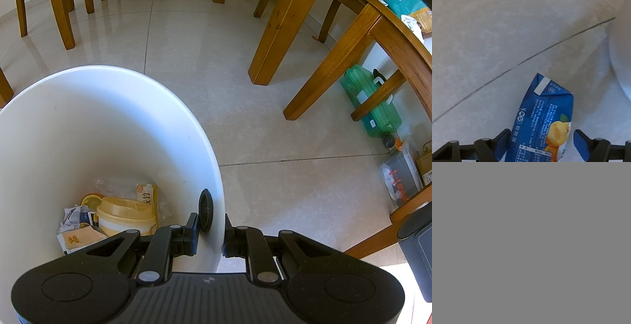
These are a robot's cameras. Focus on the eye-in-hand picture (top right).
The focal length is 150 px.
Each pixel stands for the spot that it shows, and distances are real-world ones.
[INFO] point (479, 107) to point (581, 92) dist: 16.1 cm
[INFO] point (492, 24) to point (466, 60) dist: 8.9 cm
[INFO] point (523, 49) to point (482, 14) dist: 13.9 cm
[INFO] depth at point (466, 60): 25.1 cm
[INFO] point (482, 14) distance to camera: 29.0 cm
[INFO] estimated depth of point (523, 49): 25.0 cm
